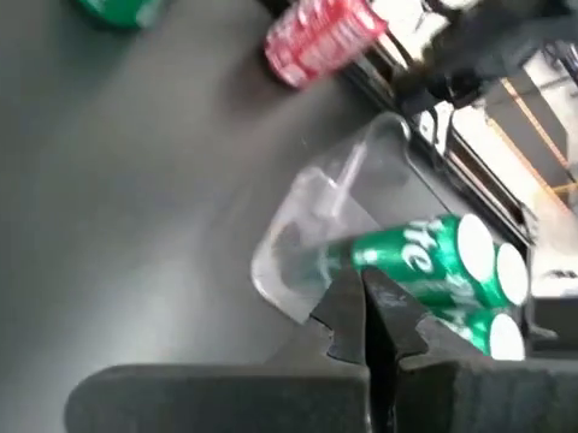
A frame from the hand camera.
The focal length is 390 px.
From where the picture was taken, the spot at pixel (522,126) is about 2.761 m away.
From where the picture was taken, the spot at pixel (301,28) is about 0.334 m away.
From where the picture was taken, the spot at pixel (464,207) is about 0.560 m away.
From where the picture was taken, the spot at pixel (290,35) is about 0.346 m away.
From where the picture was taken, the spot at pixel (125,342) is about 0.262 m away.
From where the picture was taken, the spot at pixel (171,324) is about 0.281 m away.
